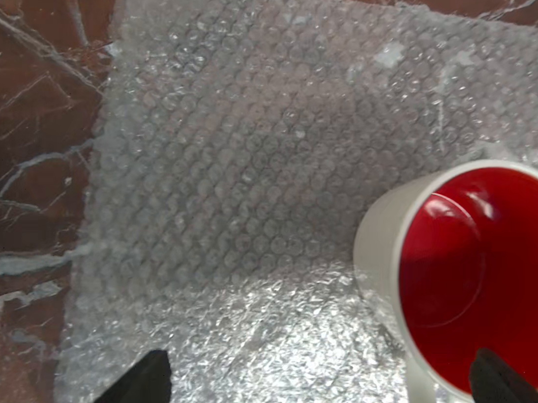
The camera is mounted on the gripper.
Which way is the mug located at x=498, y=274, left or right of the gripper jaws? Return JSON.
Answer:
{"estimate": "right"}
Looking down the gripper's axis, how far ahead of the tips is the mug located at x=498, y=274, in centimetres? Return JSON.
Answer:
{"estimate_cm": 8.0}
